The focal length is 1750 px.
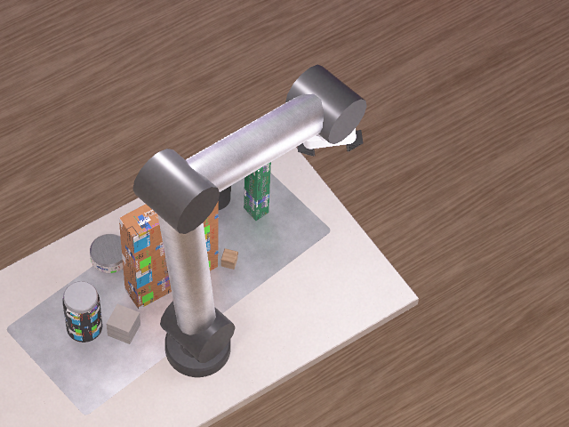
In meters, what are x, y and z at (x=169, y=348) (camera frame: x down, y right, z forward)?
(0.283, -0.242, 3.686)

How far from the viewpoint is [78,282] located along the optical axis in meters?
3.65

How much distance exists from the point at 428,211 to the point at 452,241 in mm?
118

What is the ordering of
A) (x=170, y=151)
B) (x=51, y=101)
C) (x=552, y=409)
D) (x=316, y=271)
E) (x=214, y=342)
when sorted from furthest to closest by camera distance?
(x=51, y=101) > (x=552, y=409) > (x=316, y=271) > (x=214, y=342) > (x=170, y=151)

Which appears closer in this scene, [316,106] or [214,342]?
[316,106]

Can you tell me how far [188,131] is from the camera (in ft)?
16.53

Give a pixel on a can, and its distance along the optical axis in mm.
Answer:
(107,253), 3806 mm

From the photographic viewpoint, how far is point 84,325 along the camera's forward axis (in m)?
3.66

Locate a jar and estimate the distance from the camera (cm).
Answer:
(82, 311), 361.6 cm

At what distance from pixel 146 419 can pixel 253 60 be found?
5.885ft

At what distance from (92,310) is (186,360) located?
8.76 inches

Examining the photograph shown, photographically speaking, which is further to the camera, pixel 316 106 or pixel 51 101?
pixel 51 101

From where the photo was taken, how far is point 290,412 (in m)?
4.56

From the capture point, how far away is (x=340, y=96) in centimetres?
331.7

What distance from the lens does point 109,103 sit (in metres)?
5.08

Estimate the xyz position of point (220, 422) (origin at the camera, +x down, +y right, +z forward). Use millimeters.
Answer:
(541, -165, 4542)

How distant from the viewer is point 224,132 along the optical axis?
504.0 cm

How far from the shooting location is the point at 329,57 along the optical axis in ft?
17.07

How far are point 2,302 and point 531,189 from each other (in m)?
1.79
